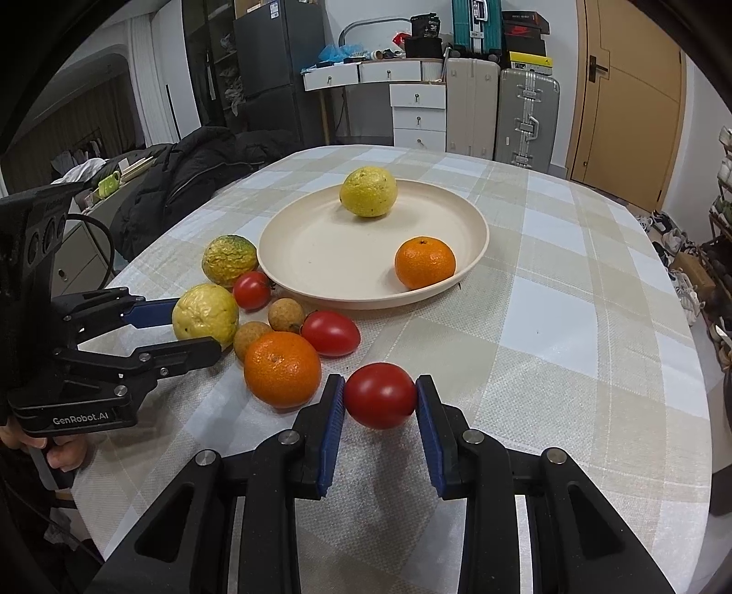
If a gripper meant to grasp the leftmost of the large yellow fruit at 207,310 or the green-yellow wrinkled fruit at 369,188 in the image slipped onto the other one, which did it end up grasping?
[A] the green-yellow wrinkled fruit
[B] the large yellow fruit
A
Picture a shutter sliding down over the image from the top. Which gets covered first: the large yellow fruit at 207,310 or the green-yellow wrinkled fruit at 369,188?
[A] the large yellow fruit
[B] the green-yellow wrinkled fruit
B
